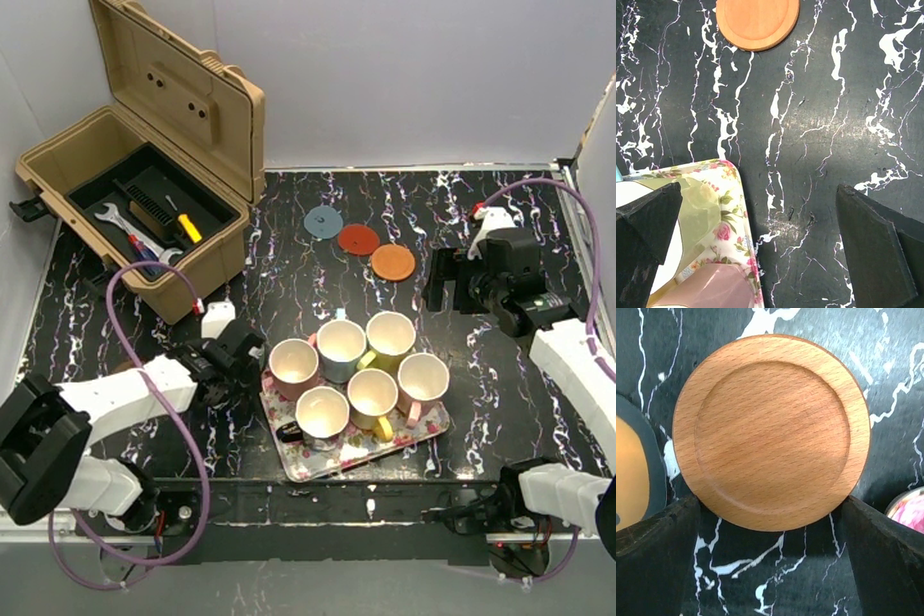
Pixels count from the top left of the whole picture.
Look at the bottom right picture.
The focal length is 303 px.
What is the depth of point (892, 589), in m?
0.088
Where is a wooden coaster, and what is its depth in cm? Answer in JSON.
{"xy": [772, 431], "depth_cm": 12.8}
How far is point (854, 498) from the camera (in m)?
0.142
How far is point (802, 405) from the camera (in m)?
0.124
